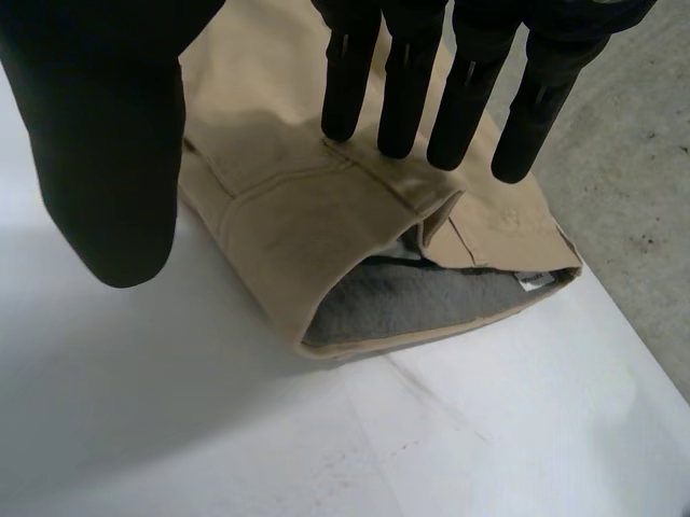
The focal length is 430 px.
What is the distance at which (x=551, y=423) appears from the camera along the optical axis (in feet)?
0.828

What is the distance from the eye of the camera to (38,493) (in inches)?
3.56

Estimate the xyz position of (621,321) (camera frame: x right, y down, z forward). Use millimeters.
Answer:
(354, 84, 531)

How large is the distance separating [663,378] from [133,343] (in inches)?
23.93

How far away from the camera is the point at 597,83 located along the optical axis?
0.575 meters

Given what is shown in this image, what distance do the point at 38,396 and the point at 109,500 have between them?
30mm

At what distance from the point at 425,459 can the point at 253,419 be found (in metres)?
0.078

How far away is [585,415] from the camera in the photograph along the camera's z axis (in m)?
0.291

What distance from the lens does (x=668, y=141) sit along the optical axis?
0.526 meters

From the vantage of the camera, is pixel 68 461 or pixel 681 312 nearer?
pixel 68 461

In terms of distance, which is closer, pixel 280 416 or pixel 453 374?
pixel 280 416

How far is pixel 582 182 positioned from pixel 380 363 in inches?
21.23

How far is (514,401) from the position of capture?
0.783ft

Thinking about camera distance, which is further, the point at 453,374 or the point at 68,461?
the point at 453,374

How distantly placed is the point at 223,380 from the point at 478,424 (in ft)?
0.436

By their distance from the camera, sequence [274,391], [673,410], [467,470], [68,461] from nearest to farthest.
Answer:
[68,461]
[274,391]
[467,470]
[673,410]

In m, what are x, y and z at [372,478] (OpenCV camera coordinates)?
(0.011, 0.078, 0.148)

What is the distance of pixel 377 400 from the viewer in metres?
0.171

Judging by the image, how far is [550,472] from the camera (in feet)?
0.732

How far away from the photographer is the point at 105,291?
12.4 centimetres

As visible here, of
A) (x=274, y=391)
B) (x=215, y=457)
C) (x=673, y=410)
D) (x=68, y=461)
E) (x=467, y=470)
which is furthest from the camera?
(x=673, y=410)

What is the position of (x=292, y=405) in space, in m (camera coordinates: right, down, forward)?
(-0.016, 0.051, 0.144)
